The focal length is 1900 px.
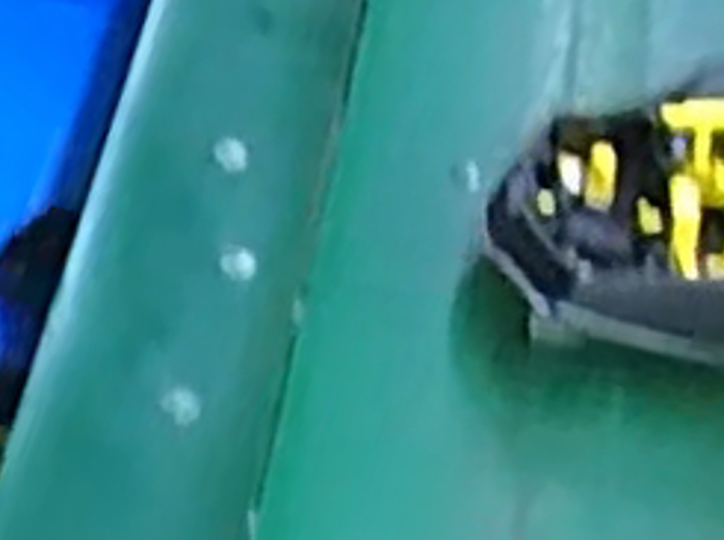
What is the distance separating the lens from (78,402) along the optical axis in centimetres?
38.6

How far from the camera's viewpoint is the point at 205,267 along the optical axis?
1.344 ft

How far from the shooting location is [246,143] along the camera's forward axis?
1.420ft

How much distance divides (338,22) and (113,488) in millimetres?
144

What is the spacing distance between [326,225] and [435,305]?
0.03m

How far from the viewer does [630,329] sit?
1.273 ft

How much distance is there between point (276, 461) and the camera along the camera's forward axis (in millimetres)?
389

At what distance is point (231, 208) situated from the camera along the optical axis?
422 mm

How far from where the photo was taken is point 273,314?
1.336 ft

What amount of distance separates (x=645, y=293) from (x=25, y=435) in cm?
12.8

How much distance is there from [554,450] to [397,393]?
35 millimetres

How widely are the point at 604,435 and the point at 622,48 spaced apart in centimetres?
10.7

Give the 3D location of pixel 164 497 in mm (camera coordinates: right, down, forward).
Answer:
(-39, 44, 375)

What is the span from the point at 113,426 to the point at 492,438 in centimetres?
8.0

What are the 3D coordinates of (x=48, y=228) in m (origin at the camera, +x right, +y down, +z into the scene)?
(-0.131, -0.017, 0.793)

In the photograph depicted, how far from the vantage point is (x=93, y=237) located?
41.5 cm

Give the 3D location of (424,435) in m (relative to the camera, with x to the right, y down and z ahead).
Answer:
(0.013, 0.035, 0.401)

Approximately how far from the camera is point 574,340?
41.4cm
